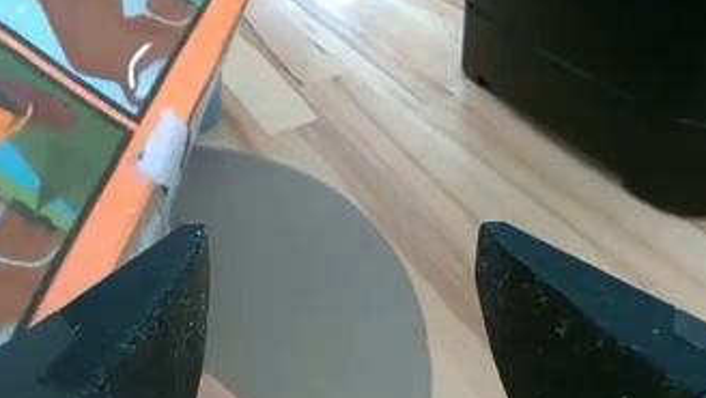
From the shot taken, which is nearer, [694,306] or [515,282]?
[515,282]

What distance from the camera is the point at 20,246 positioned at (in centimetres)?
19.5

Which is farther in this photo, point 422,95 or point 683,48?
point 422,95

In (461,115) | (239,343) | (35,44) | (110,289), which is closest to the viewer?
(110,289)

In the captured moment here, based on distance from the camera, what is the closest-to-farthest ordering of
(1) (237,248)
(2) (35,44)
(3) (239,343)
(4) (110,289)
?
(4) (110,289)
(2) (35,44)
(3) (239,343)
(1) (237,248)

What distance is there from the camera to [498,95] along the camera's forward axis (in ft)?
1.688

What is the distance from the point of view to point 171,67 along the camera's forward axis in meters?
0.256

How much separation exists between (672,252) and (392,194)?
0.154 meters

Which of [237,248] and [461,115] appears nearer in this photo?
[237,248]

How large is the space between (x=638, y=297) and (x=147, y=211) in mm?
177

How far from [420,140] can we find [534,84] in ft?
0.272

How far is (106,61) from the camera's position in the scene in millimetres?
238

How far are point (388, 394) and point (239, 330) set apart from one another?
83 mm

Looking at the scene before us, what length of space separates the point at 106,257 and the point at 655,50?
0.301m

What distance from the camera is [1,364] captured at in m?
0.062

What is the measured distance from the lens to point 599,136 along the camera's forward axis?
434 millimetres

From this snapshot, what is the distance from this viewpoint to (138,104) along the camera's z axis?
0.240 m

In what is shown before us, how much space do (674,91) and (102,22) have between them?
0.951 feet

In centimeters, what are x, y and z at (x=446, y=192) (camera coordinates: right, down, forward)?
(5.6, -0.5, 43.6)

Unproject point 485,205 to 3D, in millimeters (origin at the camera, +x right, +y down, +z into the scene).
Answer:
(77, 3, 425)

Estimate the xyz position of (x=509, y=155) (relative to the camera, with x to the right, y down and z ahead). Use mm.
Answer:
(99, -28, 460)

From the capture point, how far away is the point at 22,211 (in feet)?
0.650

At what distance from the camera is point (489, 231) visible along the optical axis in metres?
0.107
